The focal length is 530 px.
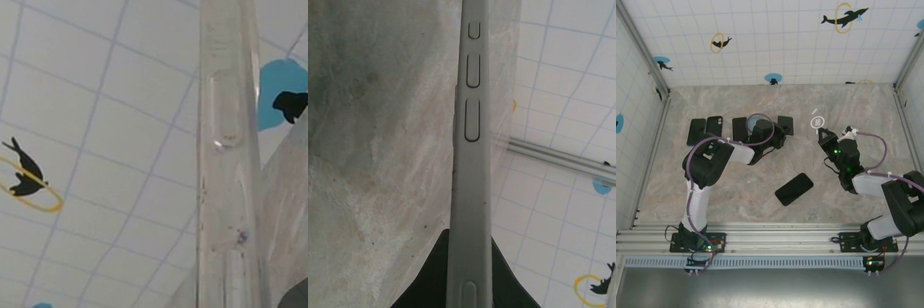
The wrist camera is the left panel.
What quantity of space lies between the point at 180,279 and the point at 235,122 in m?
0.68

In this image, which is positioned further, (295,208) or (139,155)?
(139,155)

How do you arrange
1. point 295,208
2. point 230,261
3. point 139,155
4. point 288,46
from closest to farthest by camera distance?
point 230,261 → point 295,208 → point 288,46 → point 139,155

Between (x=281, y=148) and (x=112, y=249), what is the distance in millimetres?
298

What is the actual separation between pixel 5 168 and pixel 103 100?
160 millimetres

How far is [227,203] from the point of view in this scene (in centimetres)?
9.3

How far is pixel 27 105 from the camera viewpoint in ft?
1.90

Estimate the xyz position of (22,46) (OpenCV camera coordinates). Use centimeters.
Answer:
(-12.2, -9.9, 53.4)

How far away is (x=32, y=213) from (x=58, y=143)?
12.9 cm

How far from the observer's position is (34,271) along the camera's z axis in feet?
2.54

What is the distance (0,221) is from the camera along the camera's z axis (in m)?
0.71

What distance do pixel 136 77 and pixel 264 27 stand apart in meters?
0.13

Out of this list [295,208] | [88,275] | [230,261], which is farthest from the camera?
[88,275]

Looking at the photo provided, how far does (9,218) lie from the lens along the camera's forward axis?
2.298 ft

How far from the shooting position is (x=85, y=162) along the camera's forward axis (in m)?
0.62

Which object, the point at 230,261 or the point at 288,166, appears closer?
the point at 230,261

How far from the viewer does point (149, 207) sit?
65.9 centimetres

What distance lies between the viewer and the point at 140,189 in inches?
25.15

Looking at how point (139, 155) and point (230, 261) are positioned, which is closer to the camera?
point (230, 261)

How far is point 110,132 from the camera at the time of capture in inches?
23.15

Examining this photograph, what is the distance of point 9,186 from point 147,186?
165 millimetres

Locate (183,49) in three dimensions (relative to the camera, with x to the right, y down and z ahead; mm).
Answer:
(29, -98, 511)

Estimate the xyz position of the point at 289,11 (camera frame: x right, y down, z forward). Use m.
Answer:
(0.121, -0.126, 0.471)
